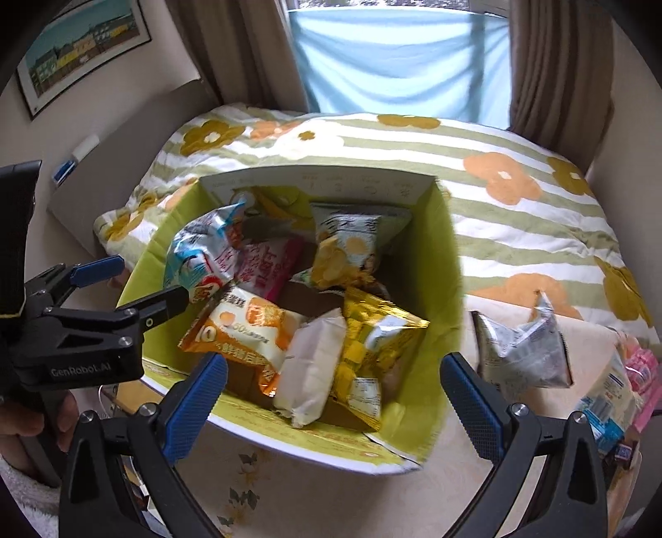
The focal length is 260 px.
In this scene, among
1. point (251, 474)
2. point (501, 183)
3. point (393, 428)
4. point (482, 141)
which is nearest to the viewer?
point (393, 428)

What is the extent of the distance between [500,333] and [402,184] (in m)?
0.177

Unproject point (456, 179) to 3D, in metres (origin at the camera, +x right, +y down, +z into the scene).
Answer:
(0.378, -0.313, 0.657)

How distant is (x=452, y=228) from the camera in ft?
0.604

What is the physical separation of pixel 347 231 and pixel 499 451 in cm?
21.9

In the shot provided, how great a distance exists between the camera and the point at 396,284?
11.75 inches

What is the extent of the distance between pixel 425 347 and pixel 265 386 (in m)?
0.156

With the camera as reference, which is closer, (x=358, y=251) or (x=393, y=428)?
(x=393, y=428)

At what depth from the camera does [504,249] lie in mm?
516

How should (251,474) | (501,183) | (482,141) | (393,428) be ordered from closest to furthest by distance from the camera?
(393,428), (251,474), (501,183), (482,141)

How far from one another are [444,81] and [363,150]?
720 mm

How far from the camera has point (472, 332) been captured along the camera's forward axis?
0.254 meters

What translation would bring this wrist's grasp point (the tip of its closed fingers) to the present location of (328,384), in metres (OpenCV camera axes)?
(-0.004, 0.048, 0.071)

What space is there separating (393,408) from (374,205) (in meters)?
0.209

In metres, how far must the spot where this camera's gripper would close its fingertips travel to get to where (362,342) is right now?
0.085

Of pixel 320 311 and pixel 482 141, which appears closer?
pixel 320 311

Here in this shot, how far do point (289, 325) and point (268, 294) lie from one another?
60 millimetres

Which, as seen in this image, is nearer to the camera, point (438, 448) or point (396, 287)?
point (438, 448)

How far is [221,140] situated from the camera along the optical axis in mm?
916

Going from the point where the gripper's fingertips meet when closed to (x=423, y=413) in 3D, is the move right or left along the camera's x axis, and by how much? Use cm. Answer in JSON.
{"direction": "right", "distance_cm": 6.1}

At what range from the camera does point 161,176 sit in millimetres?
830

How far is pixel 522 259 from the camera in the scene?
0.489 m

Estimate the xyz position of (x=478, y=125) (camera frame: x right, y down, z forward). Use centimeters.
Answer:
(61.2, -65.8, 78.0)

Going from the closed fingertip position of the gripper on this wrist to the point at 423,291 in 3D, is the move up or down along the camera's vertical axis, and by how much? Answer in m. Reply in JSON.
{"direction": "up", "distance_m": 0.028}

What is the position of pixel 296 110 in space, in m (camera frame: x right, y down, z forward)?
(-0.201, -0.983, 1.196)

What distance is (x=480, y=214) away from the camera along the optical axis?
1.911 feet

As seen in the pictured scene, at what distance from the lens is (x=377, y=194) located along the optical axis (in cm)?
25.8
